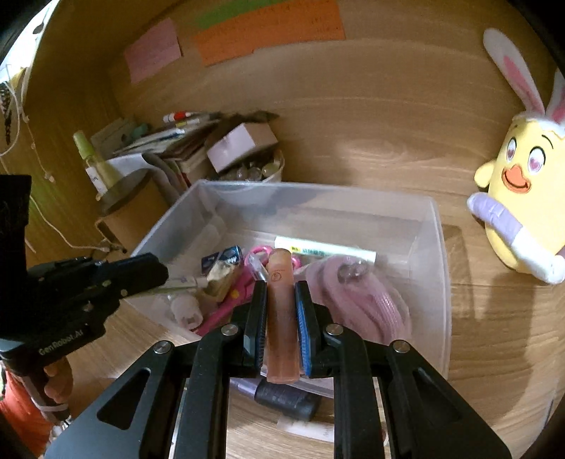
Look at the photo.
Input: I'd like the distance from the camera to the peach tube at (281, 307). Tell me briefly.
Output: 108 mm or so.
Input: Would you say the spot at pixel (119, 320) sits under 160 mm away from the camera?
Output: No.
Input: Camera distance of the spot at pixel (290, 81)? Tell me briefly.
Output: 229 mm, roughly.
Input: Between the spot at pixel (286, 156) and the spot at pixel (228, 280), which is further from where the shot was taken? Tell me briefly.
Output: The spot at pixel (286, 156).
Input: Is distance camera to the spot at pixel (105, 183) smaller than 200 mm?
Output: No.
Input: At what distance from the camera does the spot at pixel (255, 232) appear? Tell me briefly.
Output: Approximately 270 mm.
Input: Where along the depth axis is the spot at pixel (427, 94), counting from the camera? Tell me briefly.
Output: Approximately 174 mm.
